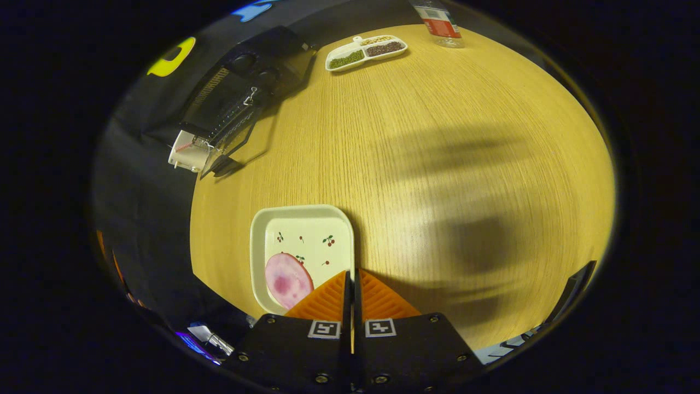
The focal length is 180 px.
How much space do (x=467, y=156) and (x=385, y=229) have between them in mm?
106

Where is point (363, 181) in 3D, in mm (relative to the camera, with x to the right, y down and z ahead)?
(11, -21, 165)

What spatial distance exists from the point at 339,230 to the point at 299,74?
1.092 ft

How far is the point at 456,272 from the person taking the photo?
11.2 cm

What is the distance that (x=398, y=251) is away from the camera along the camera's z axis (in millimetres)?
137

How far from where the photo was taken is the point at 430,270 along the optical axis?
123 mm

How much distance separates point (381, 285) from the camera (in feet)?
0.369

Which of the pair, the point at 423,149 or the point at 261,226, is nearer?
the point at 423,149

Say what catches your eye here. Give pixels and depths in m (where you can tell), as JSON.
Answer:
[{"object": "oven", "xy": [240, 93]}, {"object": "white tray", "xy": [301, 241], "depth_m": 0.178}]

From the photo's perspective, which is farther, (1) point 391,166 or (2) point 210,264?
(2) point 210,264

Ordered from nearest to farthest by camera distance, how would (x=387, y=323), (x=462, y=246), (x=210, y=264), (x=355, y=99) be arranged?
(x=387, y=323)
(x=462, y=246)
(x=355, y=99)
(x=210, y=264)

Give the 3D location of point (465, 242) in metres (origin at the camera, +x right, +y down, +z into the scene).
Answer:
(0.090, 0.037, 0.115)

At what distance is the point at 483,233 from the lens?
10.9 cm

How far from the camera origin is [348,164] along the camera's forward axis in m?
0.175

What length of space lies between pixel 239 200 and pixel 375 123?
10.08 inches

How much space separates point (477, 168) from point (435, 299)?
0.130 metres

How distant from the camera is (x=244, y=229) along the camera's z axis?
0.238 m

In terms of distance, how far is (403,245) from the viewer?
0.449 feet
